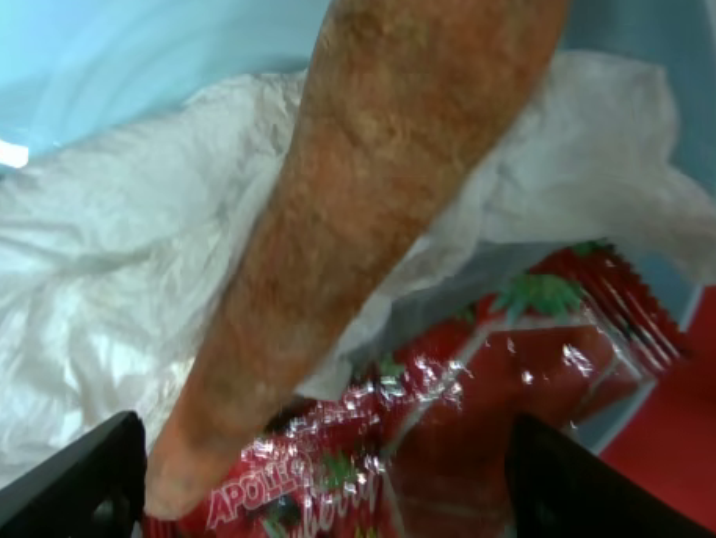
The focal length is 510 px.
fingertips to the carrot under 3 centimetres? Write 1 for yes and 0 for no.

0

